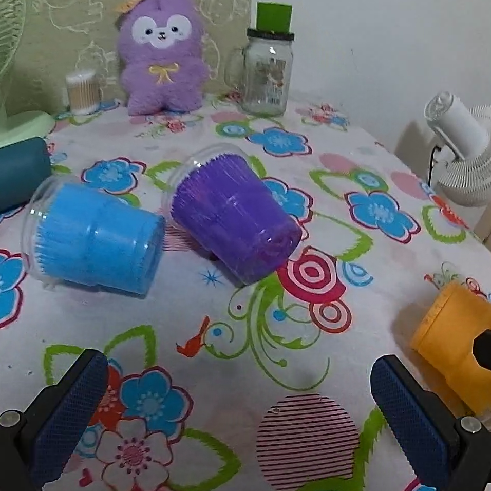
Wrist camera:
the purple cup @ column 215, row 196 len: 9.6 cm
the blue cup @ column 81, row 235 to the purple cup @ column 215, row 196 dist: 8.7 cm
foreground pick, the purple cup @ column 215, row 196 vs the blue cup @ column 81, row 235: the blue cup
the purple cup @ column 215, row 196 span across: 6.0 cm
